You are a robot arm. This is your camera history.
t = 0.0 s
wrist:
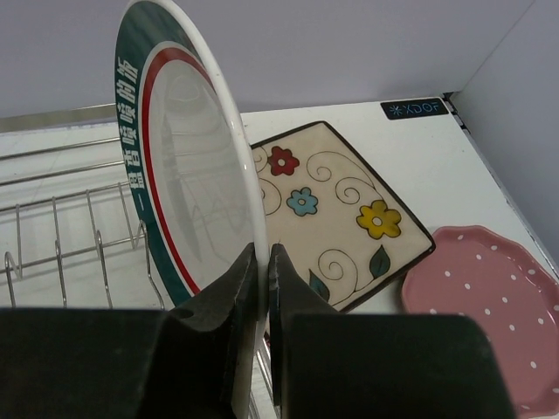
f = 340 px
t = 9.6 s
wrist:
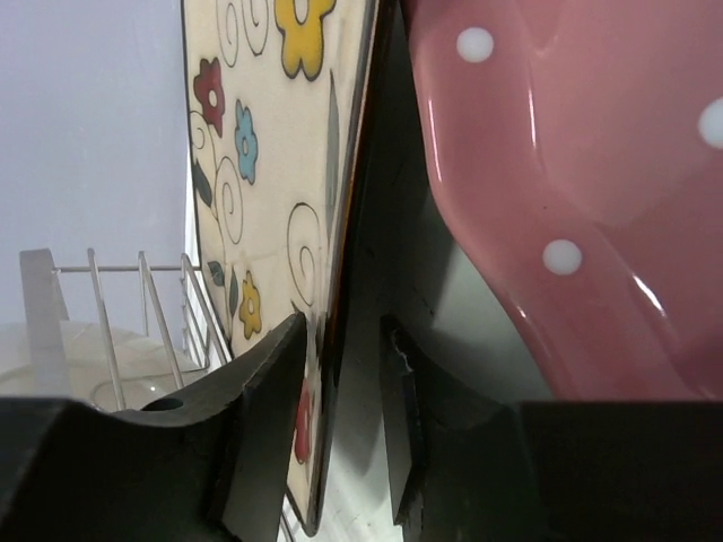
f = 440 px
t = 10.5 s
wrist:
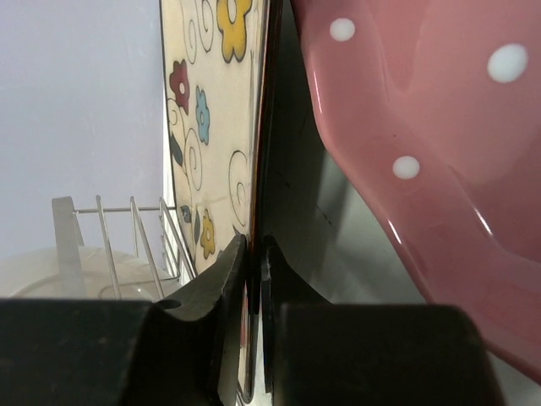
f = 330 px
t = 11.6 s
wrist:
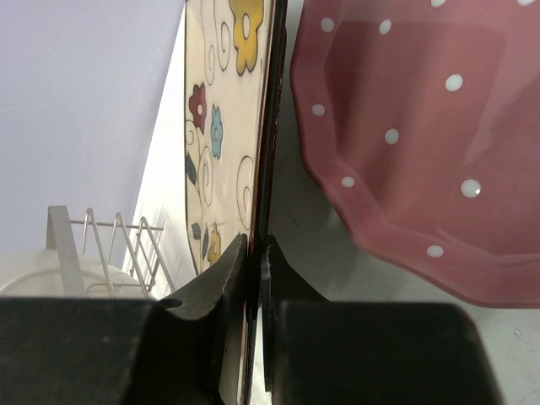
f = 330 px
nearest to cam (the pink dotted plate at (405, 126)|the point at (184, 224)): the pink dotted plate at (405, 126)
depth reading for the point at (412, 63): 14.0 cm
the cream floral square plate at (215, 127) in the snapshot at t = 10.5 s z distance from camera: 18.6 cm
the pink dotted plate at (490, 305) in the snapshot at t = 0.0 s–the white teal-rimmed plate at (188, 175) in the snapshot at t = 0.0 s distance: 34.6 cm
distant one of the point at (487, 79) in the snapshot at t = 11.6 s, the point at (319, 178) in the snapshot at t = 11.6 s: the point at (319, 178) in the snapshot at t = 11.6 s
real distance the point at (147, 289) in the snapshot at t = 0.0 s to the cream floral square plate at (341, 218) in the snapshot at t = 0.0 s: 21.1 cm
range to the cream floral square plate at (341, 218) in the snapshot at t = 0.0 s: 37.7 cm
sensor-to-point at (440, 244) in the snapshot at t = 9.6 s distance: 12.4 cm
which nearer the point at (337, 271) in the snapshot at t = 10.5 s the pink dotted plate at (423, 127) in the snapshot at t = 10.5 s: the pink dotted plate at (423, 127) in the snapshot at t = 10.5 s
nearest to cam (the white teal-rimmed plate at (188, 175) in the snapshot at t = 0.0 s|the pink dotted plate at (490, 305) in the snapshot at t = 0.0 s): the white teal-rimmed plate
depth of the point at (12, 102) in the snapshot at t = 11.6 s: 32.7 cm
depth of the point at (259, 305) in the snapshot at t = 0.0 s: 12.2 cm
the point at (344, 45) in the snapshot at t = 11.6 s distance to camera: 16.7 cm
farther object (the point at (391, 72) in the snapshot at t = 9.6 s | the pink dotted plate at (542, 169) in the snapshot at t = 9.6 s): the point at (391, 72) in the snapshot at t = 9.6 s
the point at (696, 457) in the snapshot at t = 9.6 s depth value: 3.2 cm
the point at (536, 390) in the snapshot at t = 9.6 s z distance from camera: 10.4 cm
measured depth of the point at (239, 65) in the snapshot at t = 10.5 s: 14.3 cm
